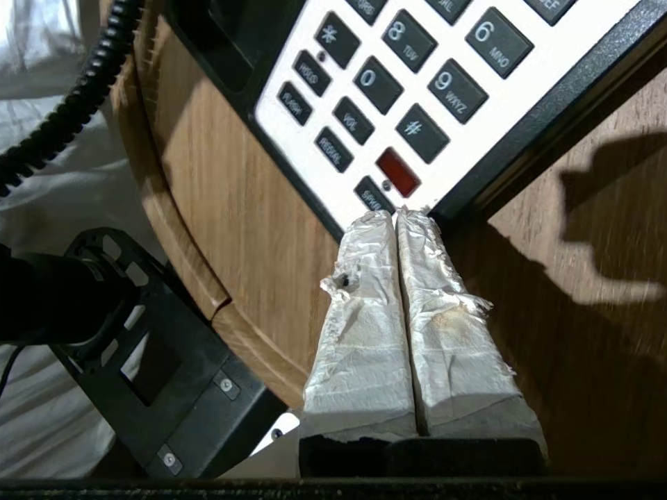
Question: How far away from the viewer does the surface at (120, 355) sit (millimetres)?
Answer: Around 477 mm.

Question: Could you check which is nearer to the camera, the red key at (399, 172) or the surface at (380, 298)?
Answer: The surface at (380, 298).

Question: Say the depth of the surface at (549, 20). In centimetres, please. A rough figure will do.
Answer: Around 10 cm.

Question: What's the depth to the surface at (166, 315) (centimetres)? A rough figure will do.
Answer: Around 46 cm.

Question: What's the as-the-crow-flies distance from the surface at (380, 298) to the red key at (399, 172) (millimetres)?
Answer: Around 58 mm.

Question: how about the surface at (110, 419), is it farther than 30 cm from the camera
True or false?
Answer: True.

